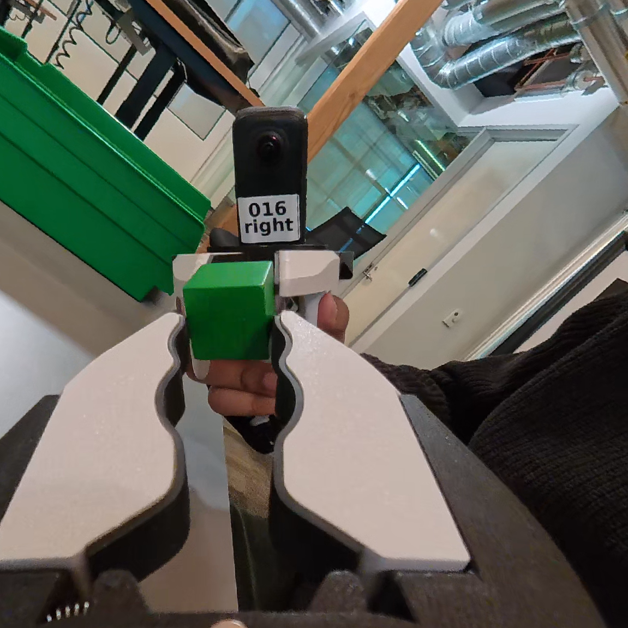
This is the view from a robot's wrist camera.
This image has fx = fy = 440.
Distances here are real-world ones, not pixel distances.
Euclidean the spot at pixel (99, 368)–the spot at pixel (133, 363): 0.8 cm
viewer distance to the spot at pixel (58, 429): 7.5 cm
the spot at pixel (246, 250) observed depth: 25.0 cm
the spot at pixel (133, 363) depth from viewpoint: 9.6 cm
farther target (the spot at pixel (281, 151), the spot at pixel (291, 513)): The spot at pixel (281, 151)
